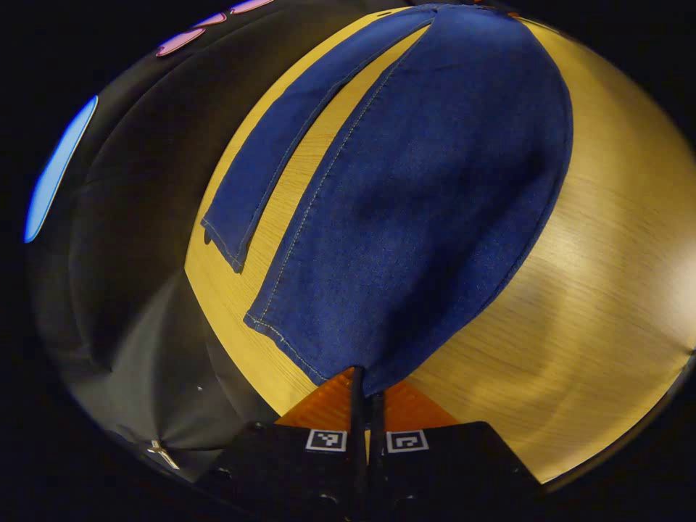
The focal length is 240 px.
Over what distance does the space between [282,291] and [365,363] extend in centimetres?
10.2

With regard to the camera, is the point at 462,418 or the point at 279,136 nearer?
the point at 462,418

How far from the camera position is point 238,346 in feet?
0.848

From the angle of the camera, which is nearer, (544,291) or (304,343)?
(544,291)

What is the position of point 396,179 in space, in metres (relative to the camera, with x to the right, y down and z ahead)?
(0.031, -0.061, 0.142)

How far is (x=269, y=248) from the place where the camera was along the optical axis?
0.229 metres

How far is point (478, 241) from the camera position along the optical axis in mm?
107

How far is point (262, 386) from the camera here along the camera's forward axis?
0.222m

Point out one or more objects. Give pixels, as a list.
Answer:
- light wooden table [603,291]

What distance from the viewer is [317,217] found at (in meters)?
0.183

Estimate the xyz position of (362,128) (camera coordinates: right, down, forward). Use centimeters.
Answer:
(0.9, -12.9, 17.0)

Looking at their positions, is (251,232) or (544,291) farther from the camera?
(251,232)

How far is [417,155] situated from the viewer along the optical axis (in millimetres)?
134

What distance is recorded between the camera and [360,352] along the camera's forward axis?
140 millimetres

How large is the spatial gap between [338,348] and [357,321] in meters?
0.028

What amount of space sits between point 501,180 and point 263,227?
0.226 metres

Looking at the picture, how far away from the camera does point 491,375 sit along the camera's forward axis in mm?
94

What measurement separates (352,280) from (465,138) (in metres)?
0.131
